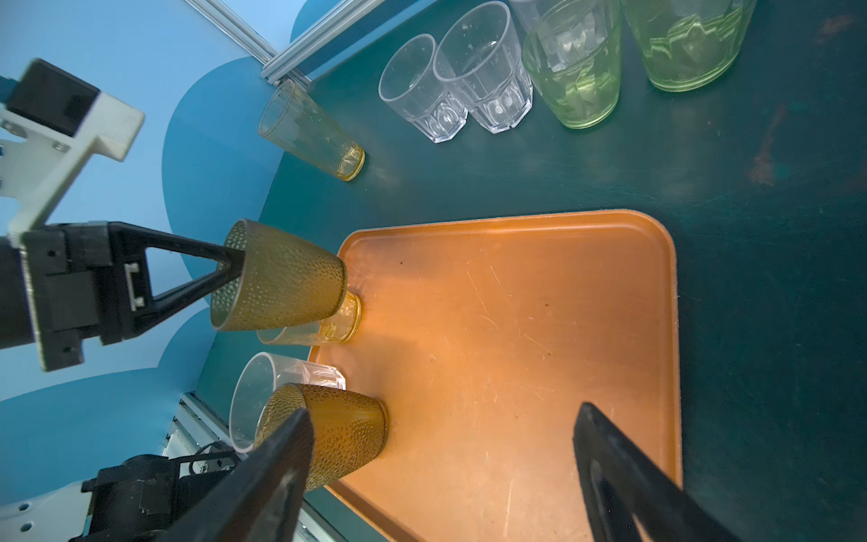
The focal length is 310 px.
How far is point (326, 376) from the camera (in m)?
0.347
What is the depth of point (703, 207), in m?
0.216
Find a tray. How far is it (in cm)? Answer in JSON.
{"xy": [516, 376], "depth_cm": 24.7}
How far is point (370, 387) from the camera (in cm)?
33.3
